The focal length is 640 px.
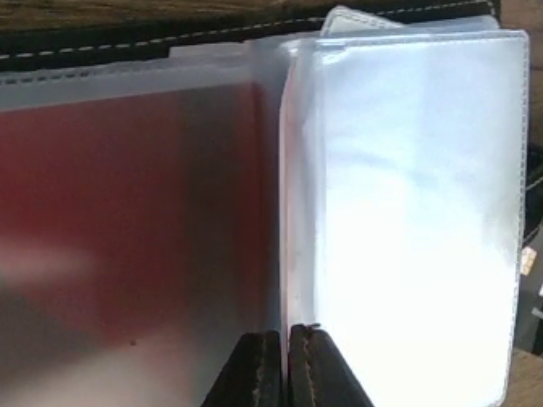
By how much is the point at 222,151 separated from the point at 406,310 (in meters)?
0.056

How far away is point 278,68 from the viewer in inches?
4.62

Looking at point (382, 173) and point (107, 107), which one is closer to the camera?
point (107, 107)

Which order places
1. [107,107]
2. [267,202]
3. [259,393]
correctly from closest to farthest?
[259,393] → [107,107] → [267,202]

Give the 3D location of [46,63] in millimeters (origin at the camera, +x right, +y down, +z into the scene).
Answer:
(-36, -23, 101)

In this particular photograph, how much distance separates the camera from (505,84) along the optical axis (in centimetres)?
13.7

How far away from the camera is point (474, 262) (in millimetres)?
146

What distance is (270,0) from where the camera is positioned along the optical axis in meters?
0.123

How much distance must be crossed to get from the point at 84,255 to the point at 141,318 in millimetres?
17

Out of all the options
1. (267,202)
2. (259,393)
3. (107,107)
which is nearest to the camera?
(259,393)

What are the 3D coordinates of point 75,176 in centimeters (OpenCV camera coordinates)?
(-3.2, -0.4, 10.4)

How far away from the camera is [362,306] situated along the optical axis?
13.6 centimetres

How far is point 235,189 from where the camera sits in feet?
0.399

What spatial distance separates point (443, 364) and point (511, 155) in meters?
0.051

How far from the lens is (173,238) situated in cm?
11.7

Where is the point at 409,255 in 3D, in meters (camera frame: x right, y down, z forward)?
(0.030, 0.011, 0.137)

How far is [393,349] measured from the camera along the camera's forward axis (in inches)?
5.63

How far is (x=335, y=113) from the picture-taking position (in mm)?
122

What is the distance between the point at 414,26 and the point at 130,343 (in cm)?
8.6

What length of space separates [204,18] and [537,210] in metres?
0.113

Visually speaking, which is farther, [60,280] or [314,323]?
[314,323]

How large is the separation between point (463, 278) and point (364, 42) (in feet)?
0.197
